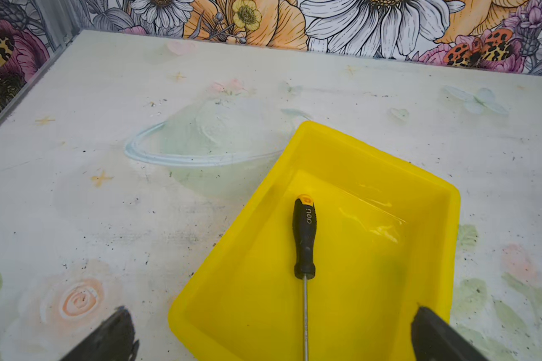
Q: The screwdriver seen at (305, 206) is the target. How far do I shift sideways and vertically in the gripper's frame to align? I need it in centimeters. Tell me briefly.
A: It's 3.6 centimeters to the right and 9.0 centimeters down.
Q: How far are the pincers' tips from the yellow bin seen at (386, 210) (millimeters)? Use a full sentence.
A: The yellow bin seen at (386, 210) is located 288 millimeters from the end effector's fingertips.
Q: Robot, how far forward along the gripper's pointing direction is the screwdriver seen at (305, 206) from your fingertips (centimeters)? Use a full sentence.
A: Depth-wise, along the approach, the screwdriver seen at (305, 206) lies in front of the fingers by 19.9 centimeters.
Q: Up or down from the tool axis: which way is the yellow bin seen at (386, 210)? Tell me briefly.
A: The gripper should go down.
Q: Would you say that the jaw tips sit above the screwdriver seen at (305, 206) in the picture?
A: No.
